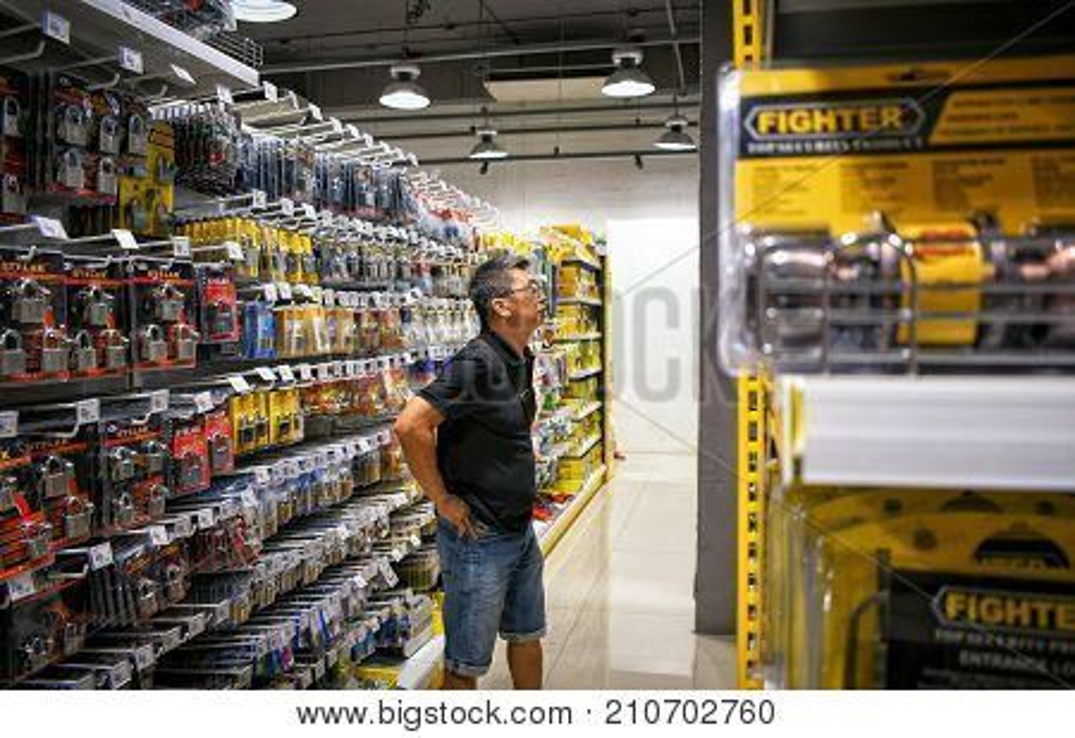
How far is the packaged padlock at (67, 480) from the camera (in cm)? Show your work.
Opposite edges: (58, 434), (69, 545)
Real size: about 27.3 cm
Size in the image = sqrt((69 - 58)^2 + (545 - 434)^2) = 112 px
Focal length: about 870 px
Depth = focal length * real size / size in the image = 870 * 27.3 / 112 = 212.1 cm
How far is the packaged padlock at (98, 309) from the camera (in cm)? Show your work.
Opposite edges: (94, 259), (101, 375)
Real size: about 29.9 cm
Size in the image = sqrt((101 - 94)^2 + (375 - 259)^2) = 116 px
Depth = focal length * real size / size in the image = 870 * 29.9 / 116 = 224.2 cm
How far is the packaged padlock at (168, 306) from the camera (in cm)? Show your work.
Opposite edges: (160, 259), (166, 368)
Real size: about 30.8 cm
Size in the image = sqrt((166 - 160)^2 + (368 - 259)^2) = 109 px
Depth = focal length * real size / size in the image = 870 * 30.8 / 109 = 245.8 cm
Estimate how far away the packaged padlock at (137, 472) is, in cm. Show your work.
Opposite edges: (133, 418), (133, 526)
Real size: about 29.3 cm
Size in the image = 526 - 418 = 108 px
Depth = focal length * real size / size in the image = 870 * 29.3 / 108 = 236.0 cm
